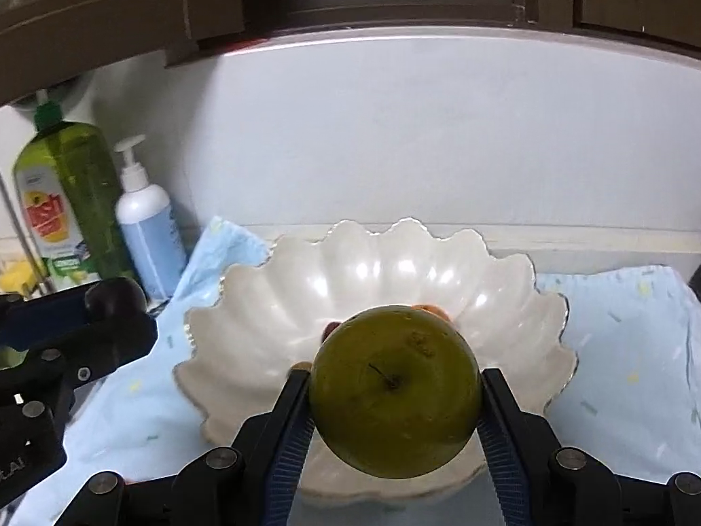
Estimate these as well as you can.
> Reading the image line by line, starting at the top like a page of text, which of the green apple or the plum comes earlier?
The plum.
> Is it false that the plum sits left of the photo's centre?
No.
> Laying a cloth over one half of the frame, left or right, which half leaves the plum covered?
Left.
